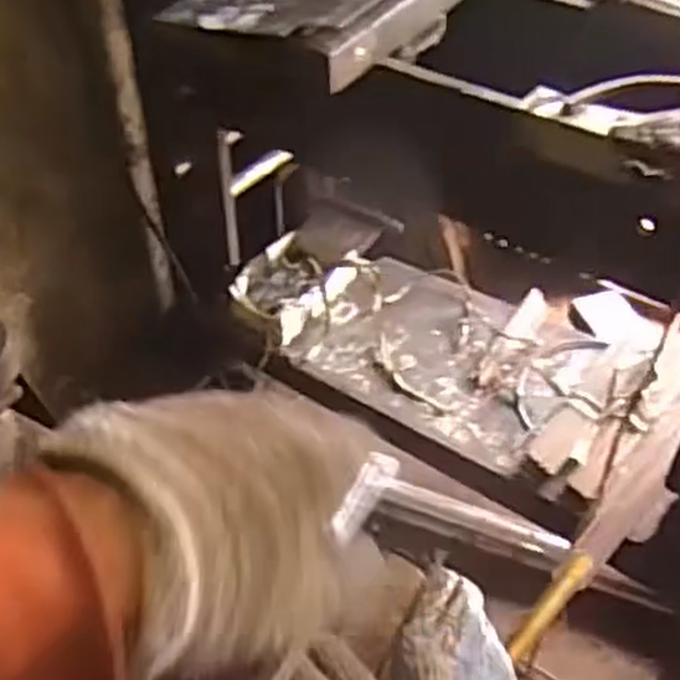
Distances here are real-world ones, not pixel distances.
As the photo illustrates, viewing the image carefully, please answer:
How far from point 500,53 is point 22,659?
106.0 cm

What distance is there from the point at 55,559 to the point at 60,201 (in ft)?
4.209

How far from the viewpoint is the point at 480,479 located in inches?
52.54

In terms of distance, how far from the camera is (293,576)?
28.8 cm

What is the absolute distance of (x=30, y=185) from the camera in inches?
53.72

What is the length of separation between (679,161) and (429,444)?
67.4 centimetres

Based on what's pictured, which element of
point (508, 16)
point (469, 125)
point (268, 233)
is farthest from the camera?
point (469, 125)

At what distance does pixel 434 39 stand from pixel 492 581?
86.5cm

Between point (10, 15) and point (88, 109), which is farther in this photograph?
point (88, 109)

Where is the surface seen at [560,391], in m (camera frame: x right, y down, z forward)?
(0.327, 0.077, 1.351)

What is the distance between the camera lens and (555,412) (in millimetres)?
1326

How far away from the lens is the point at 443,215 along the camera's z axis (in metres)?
1.845

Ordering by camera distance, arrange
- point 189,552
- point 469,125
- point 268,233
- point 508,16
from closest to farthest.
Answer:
point 189,552, point 508,16, point 268,233, point 469,125

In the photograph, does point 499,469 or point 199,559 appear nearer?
point 199,559

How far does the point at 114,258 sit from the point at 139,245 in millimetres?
53

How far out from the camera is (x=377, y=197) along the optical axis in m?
1.847

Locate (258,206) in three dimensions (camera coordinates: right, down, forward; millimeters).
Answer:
(-139, -227, 1527)

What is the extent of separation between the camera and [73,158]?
1.420 m

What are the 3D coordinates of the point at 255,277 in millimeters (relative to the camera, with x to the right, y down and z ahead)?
(-142, -104, 1494)

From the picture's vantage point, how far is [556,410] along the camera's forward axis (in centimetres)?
132.7

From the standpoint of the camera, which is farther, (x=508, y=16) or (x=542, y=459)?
(x=542, y=459)

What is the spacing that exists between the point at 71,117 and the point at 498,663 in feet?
3.936

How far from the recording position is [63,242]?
1477 mm
